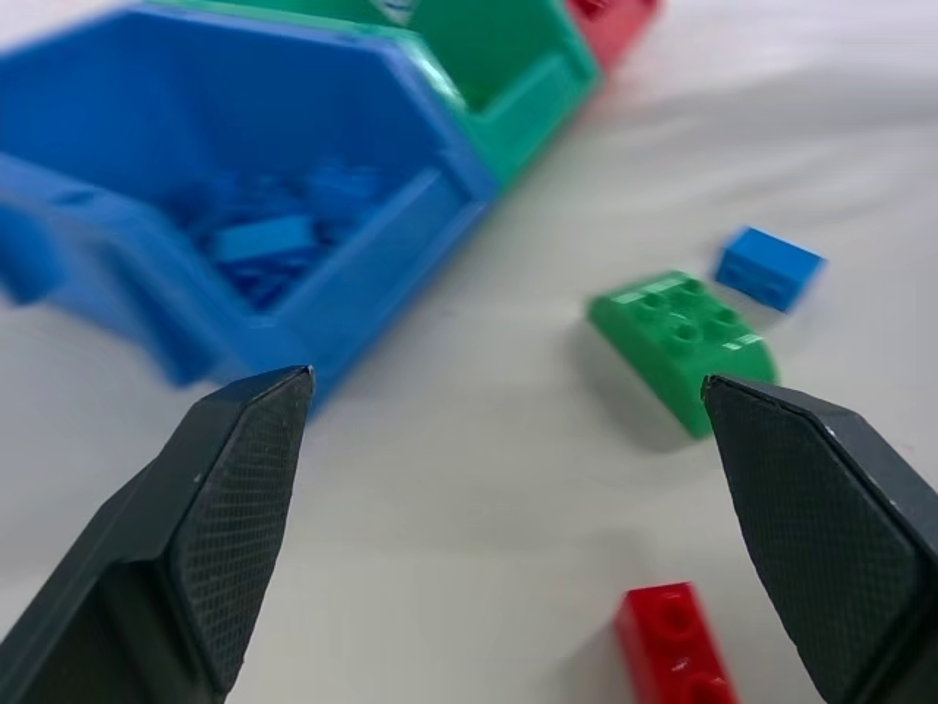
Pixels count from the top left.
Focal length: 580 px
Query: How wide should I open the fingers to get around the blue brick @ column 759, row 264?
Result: My estimate is 0.031 m.
